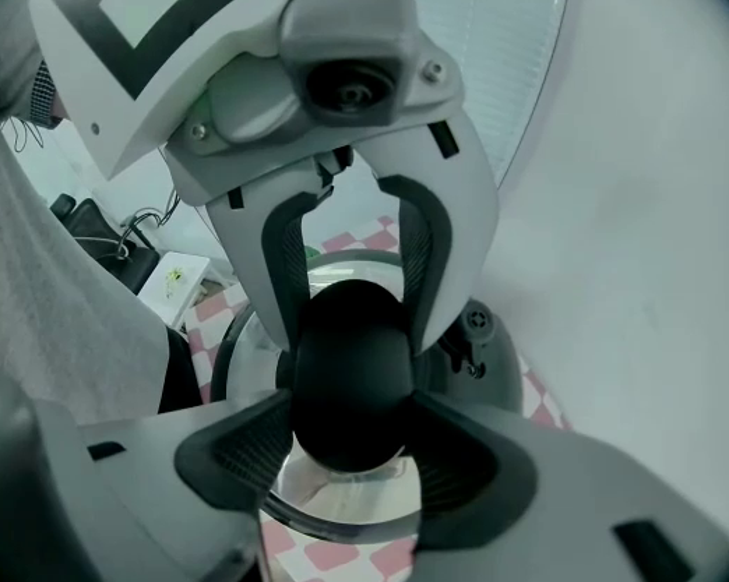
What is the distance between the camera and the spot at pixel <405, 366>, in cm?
9.6
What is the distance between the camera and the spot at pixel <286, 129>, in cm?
5.9
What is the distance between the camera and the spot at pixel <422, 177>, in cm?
7.8
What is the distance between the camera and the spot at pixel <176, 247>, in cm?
98.2
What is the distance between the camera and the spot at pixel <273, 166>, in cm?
7.3
